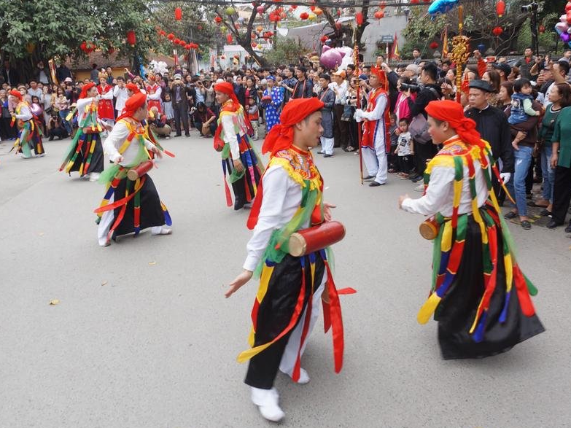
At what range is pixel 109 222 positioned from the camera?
5.68m

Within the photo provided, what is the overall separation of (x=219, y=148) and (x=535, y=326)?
4523 millimetres

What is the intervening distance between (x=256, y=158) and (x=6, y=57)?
1582 centimetres

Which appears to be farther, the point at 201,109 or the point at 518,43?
the point at 518,43

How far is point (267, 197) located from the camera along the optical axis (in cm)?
261

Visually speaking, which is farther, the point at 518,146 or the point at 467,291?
the point at 518,146

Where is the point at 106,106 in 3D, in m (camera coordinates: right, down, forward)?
(-3.77, -2.26, 10.57)

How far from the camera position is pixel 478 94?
16.5 feet

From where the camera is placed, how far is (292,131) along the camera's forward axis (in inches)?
107

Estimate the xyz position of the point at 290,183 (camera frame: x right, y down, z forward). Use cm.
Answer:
(3, -16, 263)

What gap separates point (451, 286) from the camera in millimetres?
3124

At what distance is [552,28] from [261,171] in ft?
61.0

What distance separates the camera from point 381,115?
23.9 ft

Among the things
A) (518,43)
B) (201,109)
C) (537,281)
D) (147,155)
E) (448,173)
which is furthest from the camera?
(518,43)

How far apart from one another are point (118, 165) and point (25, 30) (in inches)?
486

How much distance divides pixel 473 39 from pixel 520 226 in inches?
726

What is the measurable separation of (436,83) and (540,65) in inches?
178

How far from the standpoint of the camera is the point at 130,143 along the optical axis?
18.0 ft

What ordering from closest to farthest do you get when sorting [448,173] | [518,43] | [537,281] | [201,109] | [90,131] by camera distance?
[448,173] → [537,281] → [90,131] → [201,109] → [518,43]

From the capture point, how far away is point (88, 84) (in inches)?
357

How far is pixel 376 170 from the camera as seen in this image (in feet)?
26.5

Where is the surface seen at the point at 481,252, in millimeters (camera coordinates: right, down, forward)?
(1201, 234, 3074)
